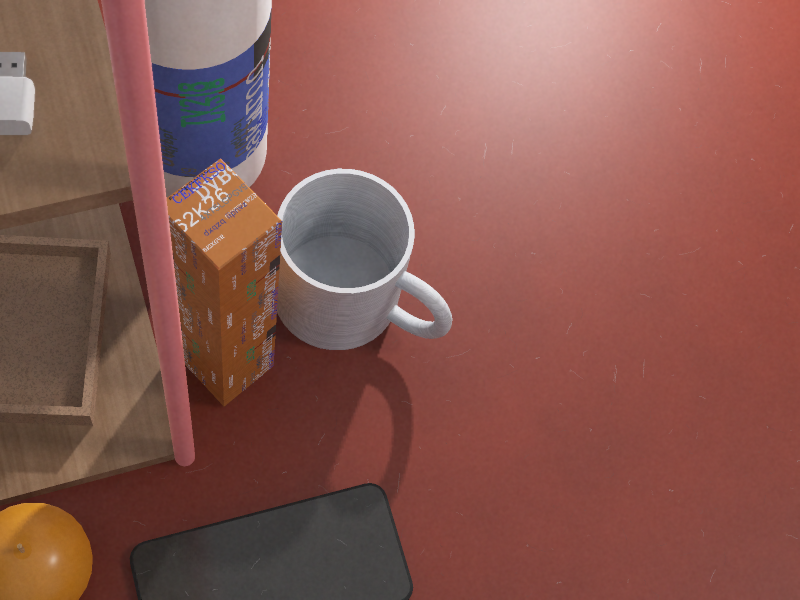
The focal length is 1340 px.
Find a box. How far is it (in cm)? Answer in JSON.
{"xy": [225, 279], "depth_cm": 61.7}
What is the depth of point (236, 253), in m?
0.60
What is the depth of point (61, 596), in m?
0.68
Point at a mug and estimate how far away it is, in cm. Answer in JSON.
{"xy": [349, 251], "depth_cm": 82.0}
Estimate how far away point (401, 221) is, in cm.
75.6
